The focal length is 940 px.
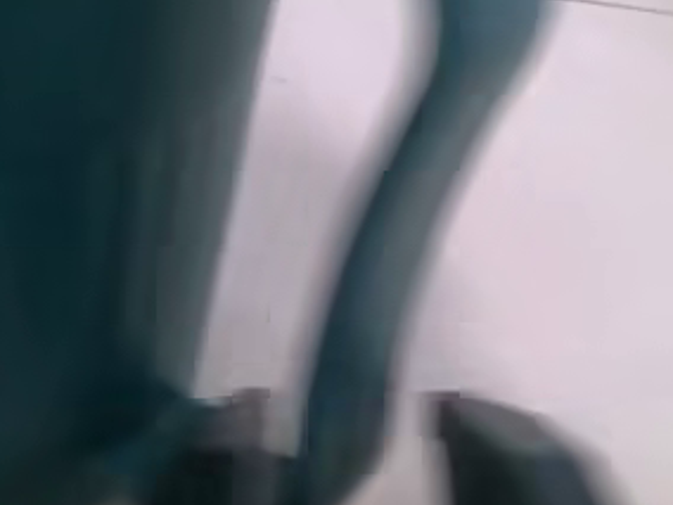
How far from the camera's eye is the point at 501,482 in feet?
0.258

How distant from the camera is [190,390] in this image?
11.5 cm

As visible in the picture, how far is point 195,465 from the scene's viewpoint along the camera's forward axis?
2.92 inches

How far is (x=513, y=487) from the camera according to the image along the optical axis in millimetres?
77

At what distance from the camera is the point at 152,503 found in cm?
7.2

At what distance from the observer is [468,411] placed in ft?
0.279

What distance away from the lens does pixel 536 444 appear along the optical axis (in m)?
0.082

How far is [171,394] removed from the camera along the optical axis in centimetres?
11.1
